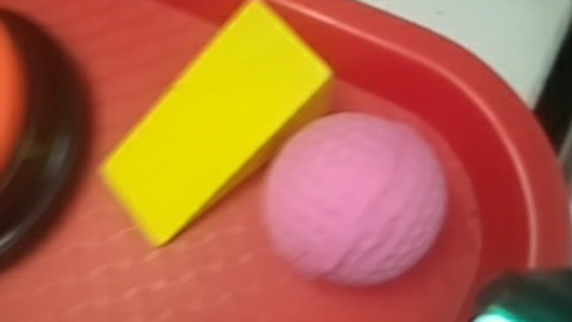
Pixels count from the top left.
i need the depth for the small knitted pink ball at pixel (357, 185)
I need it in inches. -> about 4.6 inches
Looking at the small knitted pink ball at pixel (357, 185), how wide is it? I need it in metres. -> about 0.038 metres
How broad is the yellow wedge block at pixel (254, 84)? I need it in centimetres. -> about 3.1 centimetres
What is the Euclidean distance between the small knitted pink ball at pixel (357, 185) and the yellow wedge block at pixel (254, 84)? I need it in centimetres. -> about 4.2 centimetres
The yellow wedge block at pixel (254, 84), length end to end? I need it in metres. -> about 0.064 metres
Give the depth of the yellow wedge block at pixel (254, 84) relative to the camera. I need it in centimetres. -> about 14.2 centimetres
